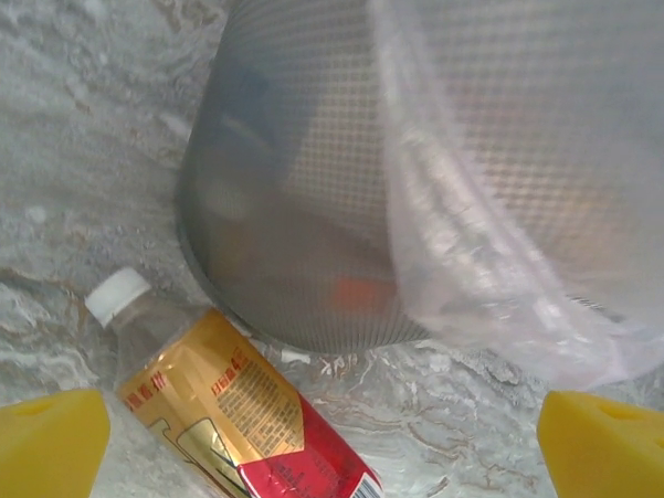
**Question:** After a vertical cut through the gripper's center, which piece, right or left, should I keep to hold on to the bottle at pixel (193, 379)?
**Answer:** left

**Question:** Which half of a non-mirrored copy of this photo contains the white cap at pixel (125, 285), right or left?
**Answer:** left

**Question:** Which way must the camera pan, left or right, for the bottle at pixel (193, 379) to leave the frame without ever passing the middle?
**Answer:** right

